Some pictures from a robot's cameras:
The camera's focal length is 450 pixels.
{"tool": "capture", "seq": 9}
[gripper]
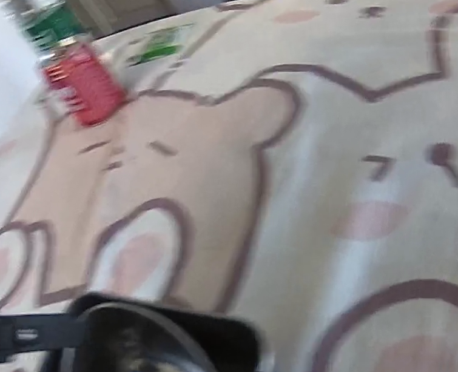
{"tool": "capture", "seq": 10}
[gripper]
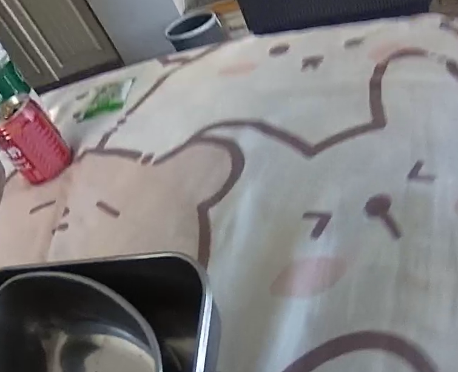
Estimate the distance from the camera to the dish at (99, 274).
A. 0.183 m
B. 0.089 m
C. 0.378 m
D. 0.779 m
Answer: A
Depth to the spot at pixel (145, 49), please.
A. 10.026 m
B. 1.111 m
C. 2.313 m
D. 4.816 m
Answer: C
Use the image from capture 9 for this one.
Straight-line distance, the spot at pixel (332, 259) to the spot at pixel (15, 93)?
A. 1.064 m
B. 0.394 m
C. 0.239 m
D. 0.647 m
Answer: A
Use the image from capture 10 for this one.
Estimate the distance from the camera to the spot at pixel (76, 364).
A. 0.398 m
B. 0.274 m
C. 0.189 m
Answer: C
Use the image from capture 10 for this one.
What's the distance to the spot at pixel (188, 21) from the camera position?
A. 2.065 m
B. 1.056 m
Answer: A
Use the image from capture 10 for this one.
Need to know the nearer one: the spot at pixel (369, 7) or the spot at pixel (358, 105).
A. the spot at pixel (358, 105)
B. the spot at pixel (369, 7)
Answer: A
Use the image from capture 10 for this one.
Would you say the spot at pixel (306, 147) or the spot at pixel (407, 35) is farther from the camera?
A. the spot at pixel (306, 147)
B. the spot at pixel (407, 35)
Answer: B
